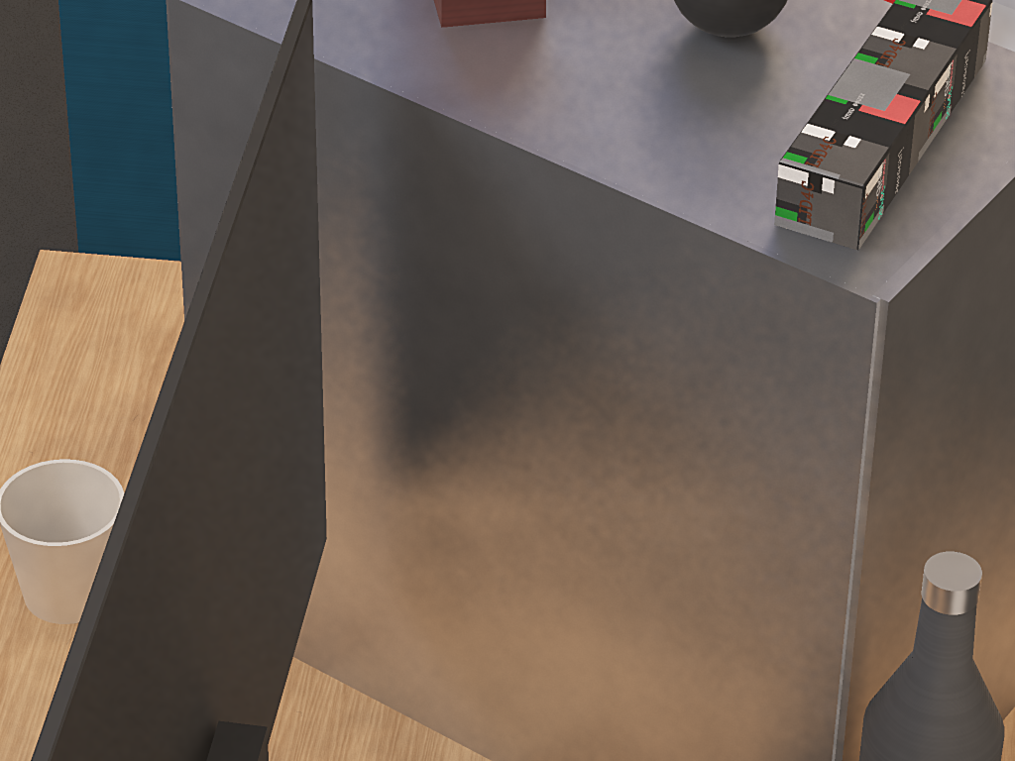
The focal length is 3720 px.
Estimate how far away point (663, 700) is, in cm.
210.4
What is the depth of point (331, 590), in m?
2.238
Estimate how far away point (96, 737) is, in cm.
158.9
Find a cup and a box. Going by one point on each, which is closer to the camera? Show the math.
Cup: at (58, 532), depth ~ 234.5 cm
Box: at (880, 118), depth ~ 188.0 cm
Compare the depths: 188.0 < 234.5
Closer to the camera: box
